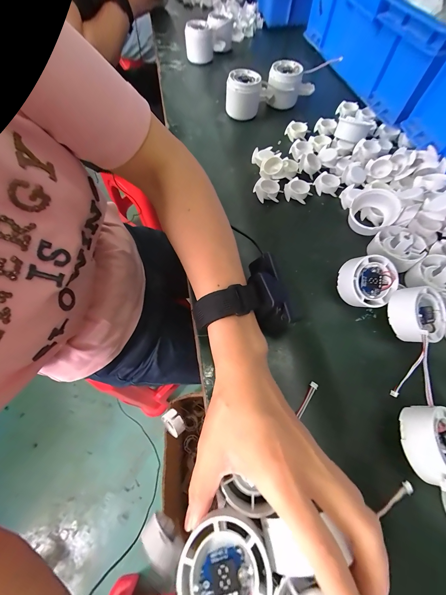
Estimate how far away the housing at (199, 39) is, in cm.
49.8
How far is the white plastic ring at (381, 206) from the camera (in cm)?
29.3
